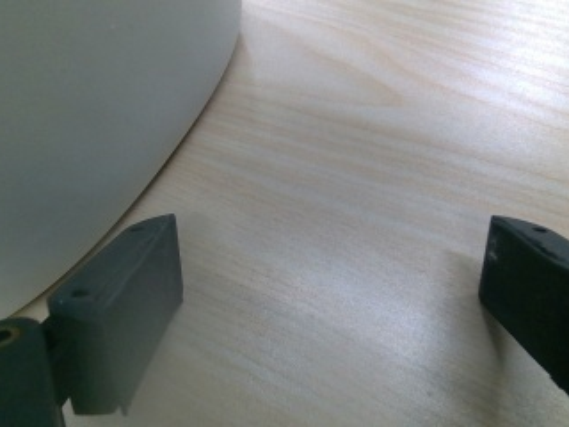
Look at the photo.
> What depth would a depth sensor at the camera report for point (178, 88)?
I'd say 12.2 centimeters.
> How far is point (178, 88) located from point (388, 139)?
Roughly 7.0 centimeters.
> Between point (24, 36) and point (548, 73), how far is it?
Roughly 16.4 centimeters in a straight line.
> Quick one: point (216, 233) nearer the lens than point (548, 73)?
Yep.
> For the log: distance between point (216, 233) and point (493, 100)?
roughly 10.8 centimeters
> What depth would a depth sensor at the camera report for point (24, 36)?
It's 7.4 centimeters away.
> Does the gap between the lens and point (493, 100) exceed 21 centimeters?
Nope.
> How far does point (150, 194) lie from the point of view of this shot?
The depth is 12.5 centimeters.
